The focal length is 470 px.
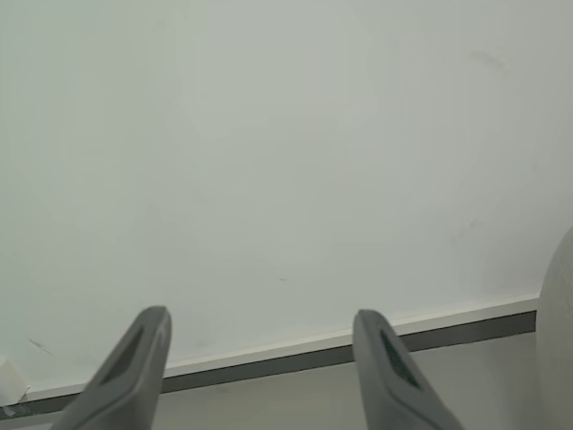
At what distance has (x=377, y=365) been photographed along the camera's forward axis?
0.092m

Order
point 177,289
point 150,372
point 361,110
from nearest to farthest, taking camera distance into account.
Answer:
point 150,372, point 361,110, point 177,289

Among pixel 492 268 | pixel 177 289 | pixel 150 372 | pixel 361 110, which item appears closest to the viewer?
pixel 150 372

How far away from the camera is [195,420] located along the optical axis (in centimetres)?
81.7

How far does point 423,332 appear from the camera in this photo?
0.771m

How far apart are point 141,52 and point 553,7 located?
1.646 feet

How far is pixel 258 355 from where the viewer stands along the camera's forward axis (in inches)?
32.61

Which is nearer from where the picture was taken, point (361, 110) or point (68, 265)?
point (361, 110)

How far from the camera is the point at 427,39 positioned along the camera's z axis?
60.8 centimetres

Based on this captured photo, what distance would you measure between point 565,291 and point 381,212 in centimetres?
32.3

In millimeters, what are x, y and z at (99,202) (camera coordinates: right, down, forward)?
(-302, -20, 757)

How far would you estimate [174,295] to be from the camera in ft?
2.662

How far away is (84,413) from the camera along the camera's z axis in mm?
75

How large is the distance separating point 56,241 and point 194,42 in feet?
1.359

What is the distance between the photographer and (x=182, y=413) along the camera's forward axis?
84.6 cm

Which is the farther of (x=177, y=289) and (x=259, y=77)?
(x=177, y=289)

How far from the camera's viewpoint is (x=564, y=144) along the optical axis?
0.638 m

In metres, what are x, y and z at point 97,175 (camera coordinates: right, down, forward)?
(-0.294, -0.060, 0.737)

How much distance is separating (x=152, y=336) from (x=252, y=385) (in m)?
0.809

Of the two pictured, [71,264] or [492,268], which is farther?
[71,264]

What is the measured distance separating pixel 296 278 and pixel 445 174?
0.275m

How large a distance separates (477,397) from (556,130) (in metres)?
0.379

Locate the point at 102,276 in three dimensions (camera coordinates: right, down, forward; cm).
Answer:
(-32.8, 10.7, 81.7)
